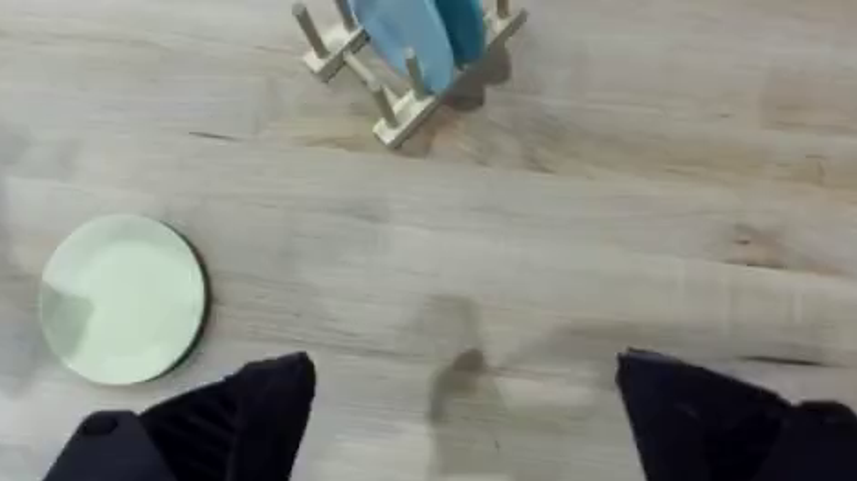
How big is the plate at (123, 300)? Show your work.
Actual size ~ 12.3 cm
Edge pixels: (37, 299), (210, 299)
Apparent size = 210 - 37 = 173 px
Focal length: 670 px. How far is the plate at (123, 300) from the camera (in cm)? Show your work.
Distance from the camera = focal length * actual size / apparent size = 670 * 12.3 / 173 = 47.6 cm
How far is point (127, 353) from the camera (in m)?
0.453
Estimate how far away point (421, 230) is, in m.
0.446
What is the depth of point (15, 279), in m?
0.462
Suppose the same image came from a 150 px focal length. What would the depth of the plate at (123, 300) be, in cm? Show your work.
Distance from the camera = focal length * actual size / apparent size = 150 * 12.3 / 173 = 10.7 cm
